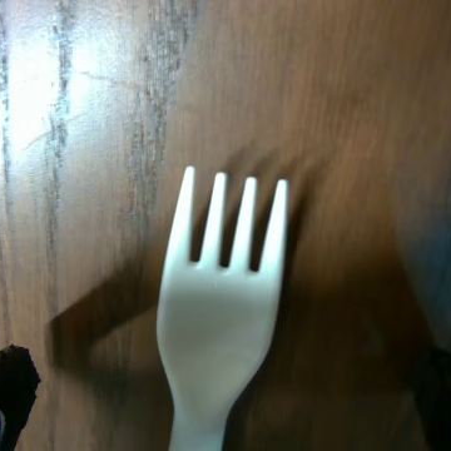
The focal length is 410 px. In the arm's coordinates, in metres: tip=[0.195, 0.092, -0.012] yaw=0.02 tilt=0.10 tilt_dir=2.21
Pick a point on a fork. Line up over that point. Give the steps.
Fork: pixel (218, 301)
Where the gripper would land: (215, 370)
Error right in the image ≈ 0.000 m
Error up in the image ≈ 0.019 m
Image right, in the arm's axes = (cos(yaw), sin(yaw)) = (cos(0.02), sin(0.02)) = (1.000, 0.020)
Image up, in the arm's axes = (-sin(yaw), cos(yaw)) = (-0.020, 1.000)
Move = error right × image right + error up × image up = 0.000 × (1.000, 0.020) + 0.019 × (-0.020, 1.000) = (0.000, 0.019) m
Goal = tip + move = (0.195, 0.092) + (0.000, 0.019) = (0.195, 0.111) m
Distance to move = √(0.000² + 0.019²) = 0.019 m
Lined up before moving (within 0.02 m)? 0.019 < 0.02, so yes
